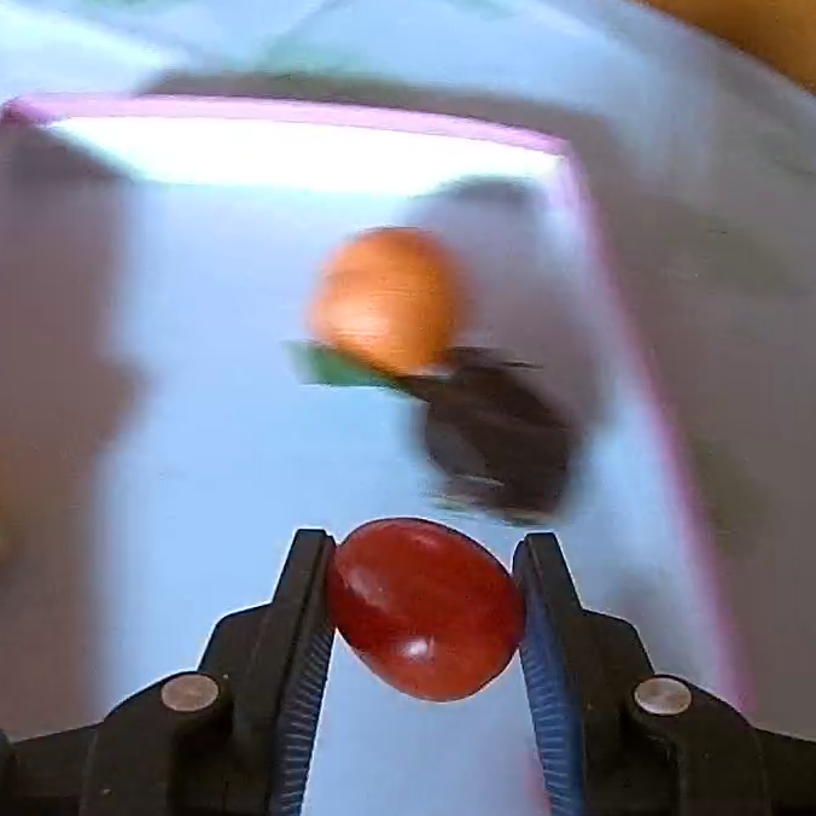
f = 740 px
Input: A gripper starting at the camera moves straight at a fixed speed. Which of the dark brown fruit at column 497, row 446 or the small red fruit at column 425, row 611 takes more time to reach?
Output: the dark brown fruit
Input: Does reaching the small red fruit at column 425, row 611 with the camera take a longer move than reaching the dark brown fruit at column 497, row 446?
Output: no
